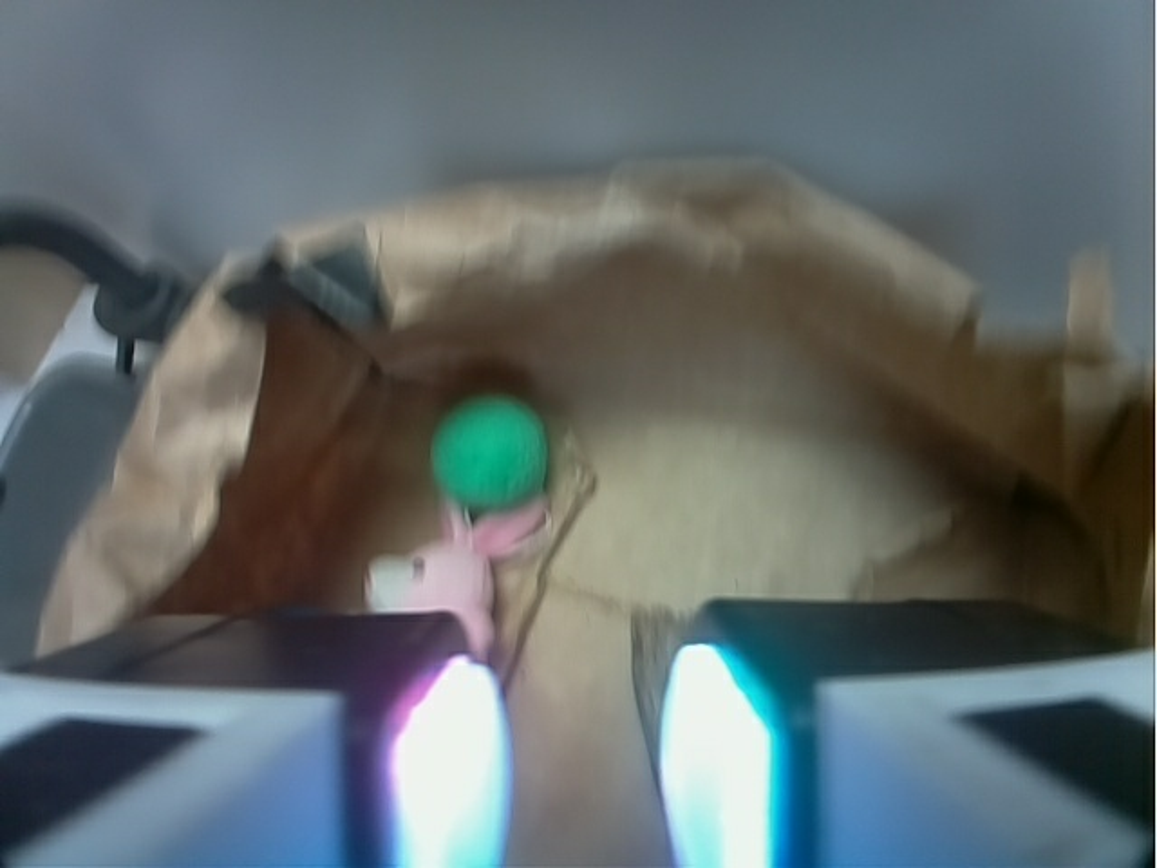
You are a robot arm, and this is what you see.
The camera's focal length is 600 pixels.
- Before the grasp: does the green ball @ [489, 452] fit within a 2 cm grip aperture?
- No.
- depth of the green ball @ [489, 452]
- Approximately 0.189 m.
